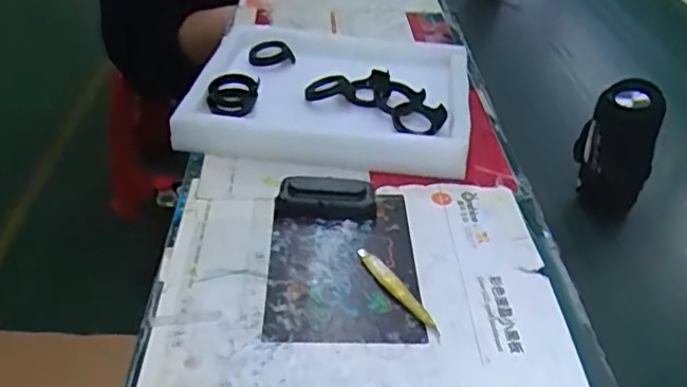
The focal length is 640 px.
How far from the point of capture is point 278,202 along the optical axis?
2.298 feet

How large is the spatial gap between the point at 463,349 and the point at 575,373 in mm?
93

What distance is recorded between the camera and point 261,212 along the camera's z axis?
693mm

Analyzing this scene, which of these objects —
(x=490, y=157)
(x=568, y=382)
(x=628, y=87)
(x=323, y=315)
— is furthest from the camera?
(x=490, y=157)

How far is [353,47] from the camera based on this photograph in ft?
3.225

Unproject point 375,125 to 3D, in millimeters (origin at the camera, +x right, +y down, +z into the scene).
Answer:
(41, -86, 808)

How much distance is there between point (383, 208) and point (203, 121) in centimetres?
23.8

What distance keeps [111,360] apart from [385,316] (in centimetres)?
65.7

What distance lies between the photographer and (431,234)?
68.3cm

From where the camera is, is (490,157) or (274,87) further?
(274,87)

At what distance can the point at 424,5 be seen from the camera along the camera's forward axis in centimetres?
125.9

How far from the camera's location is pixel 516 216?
0.696 metres

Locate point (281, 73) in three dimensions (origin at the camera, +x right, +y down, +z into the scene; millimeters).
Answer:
(-88, -170, 909)

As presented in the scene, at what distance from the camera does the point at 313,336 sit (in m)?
0.567

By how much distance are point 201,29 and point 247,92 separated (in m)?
0.821

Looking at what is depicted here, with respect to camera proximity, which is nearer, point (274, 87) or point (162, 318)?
point (162, 318)

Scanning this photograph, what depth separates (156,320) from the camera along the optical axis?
572 mm

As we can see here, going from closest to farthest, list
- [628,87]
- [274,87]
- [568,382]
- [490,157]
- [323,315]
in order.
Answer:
[568,382] → [323,315] → [628,87] → [490,157] → [274,87]

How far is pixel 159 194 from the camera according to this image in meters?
1.541

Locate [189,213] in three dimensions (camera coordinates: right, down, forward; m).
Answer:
(-0.166, 0.021, 0.692)

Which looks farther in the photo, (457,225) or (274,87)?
(274,87)

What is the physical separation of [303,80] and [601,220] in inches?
16.65

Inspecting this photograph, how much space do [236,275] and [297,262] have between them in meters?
0.062
